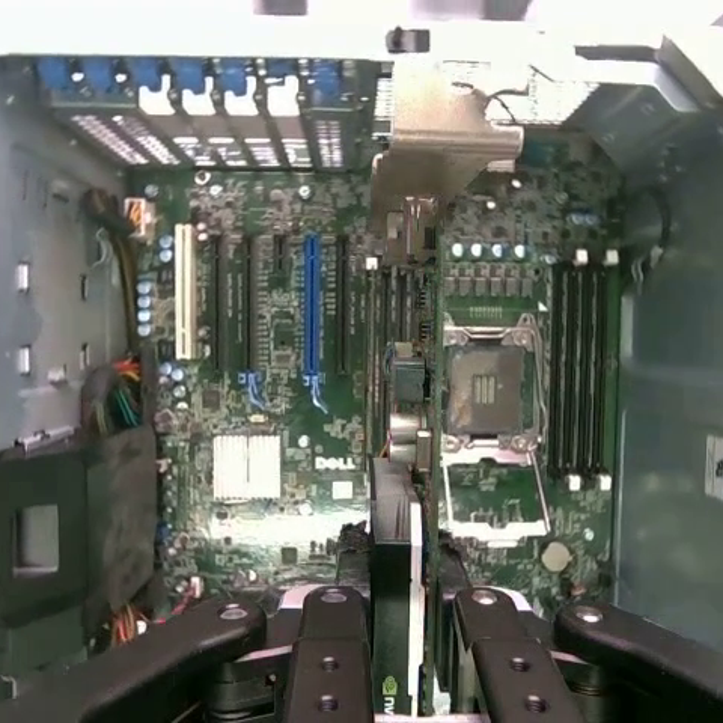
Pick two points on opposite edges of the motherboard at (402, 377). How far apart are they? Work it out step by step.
Physical size ≈ 30.6 cm
Opposite edges: (158, 388), (615, 369)
Size in the image = √((615 - 158)² + (388 - 369)²) = 457 px
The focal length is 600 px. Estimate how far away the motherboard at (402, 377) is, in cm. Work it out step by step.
Distance = focal length × physical size / size in the image = 600 × 30.6 / 457 = 40.2 cm
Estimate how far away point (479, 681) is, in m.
0.083
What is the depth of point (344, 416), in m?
0.397
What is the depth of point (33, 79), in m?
0.274
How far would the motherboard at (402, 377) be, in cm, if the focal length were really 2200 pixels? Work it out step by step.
Distance = focal length × physical size / size in the image = 2200 × 30.6 / 457 = 147.3 cm
